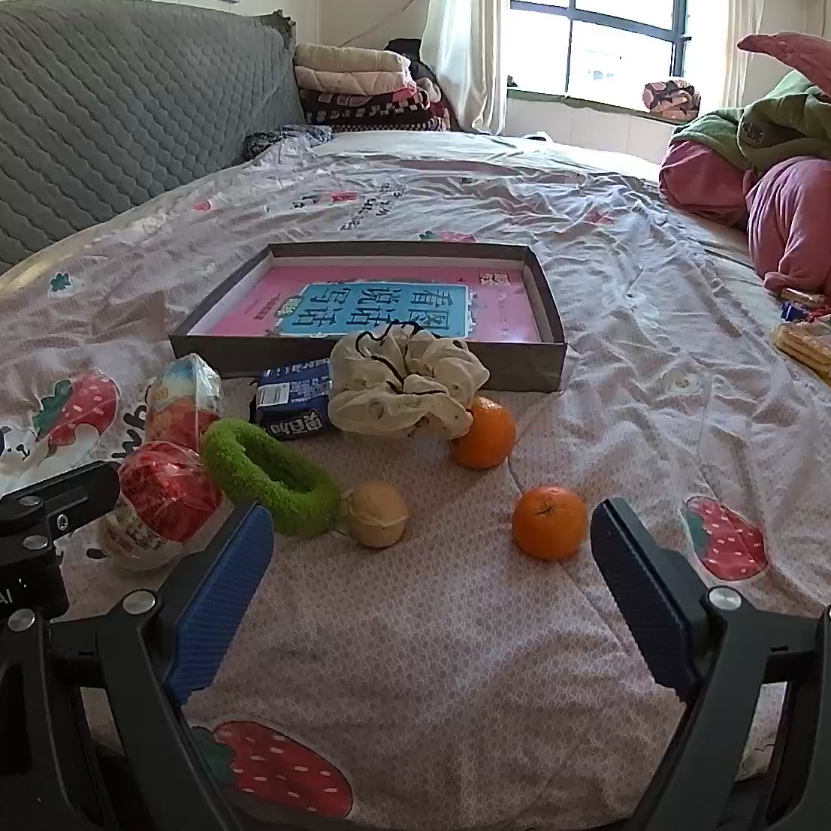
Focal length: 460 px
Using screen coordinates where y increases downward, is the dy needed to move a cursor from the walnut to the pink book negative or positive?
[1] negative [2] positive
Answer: 1
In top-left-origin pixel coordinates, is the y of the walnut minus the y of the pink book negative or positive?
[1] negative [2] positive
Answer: 2
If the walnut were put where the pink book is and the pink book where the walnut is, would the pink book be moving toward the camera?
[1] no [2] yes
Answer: 2
